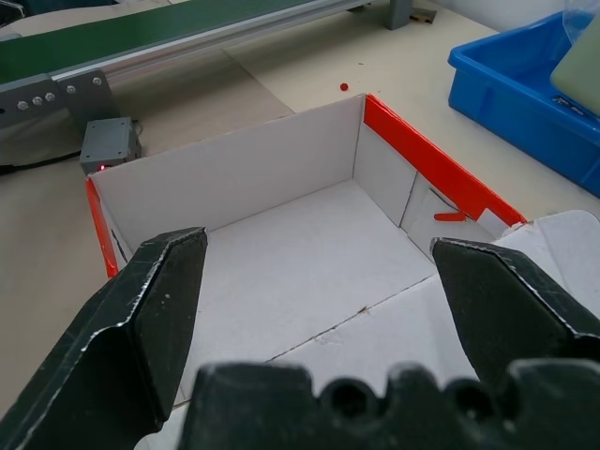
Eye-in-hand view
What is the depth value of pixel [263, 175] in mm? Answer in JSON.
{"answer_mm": 279}
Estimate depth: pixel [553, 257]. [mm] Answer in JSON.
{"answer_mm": 163}
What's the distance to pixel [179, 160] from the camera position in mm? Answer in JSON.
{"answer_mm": 235}
